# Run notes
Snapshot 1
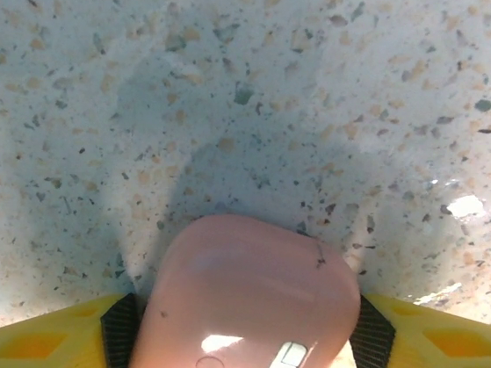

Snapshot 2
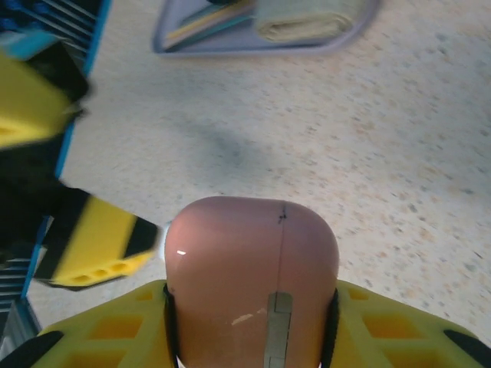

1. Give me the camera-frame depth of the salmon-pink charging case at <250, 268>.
6.7 cm.
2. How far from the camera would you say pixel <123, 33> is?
51.3 cm.
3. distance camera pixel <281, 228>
6.9 cm.
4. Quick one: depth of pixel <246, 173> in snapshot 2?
26.4 cm.
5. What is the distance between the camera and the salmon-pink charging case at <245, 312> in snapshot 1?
7.2 cm.
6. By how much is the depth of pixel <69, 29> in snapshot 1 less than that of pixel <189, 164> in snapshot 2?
25.2 cm.
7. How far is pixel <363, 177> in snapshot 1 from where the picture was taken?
8.0 cm.
